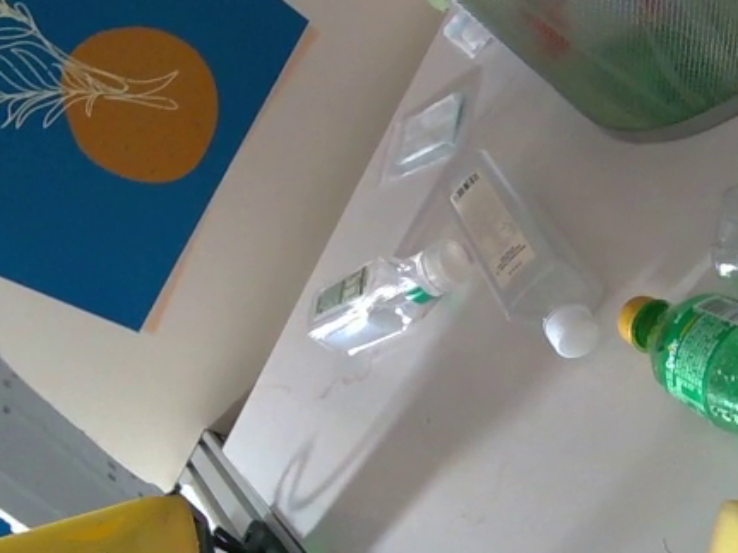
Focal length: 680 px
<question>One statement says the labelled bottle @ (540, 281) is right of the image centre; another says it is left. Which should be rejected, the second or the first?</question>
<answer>the second</answer>
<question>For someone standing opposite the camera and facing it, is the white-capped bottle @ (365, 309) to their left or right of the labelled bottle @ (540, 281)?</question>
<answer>right</answer>
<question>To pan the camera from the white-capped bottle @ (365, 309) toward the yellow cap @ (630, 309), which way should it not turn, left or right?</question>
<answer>left</answer>
